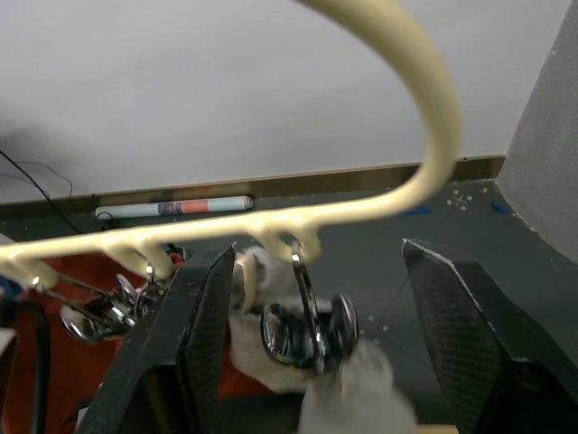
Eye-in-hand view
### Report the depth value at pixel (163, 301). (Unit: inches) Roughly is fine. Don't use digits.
three inches

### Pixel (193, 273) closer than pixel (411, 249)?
yes

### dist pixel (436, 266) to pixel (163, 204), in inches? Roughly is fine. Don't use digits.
forty-three inches

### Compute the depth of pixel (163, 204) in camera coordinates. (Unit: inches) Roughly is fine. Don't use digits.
forty-three inches

